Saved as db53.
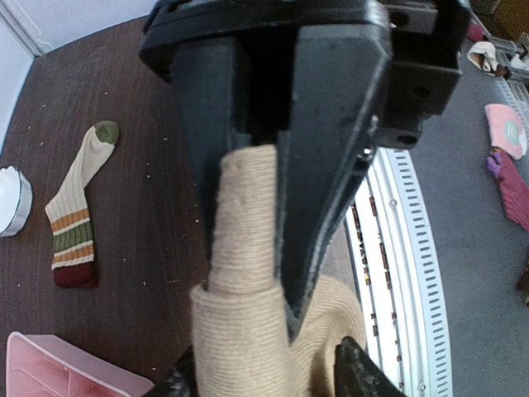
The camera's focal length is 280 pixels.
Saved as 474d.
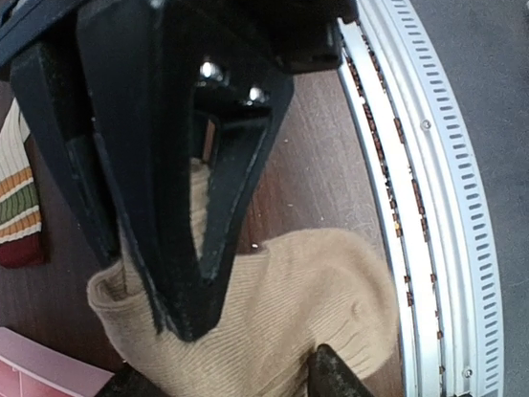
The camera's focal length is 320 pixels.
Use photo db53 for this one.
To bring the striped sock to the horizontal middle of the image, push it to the right.
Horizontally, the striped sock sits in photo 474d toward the left.
